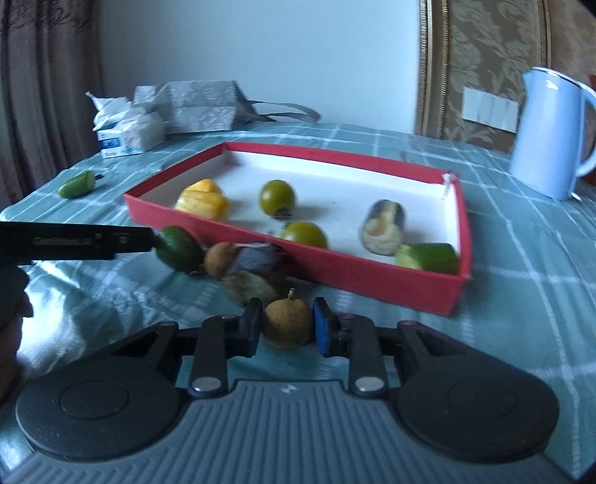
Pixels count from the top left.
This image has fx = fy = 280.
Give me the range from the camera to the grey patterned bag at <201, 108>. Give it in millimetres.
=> It's 561 mm away.
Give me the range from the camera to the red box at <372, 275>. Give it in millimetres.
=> It's 165 mm away.
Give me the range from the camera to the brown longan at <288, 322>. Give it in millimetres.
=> It's 126 mm away.
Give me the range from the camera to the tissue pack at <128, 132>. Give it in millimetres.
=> It's 476 mm away.
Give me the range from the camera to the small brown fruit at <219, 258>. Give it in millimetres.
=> It's 189 mm away.
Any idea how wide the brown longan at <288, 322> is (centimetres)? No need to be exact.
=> About 3 cm across.
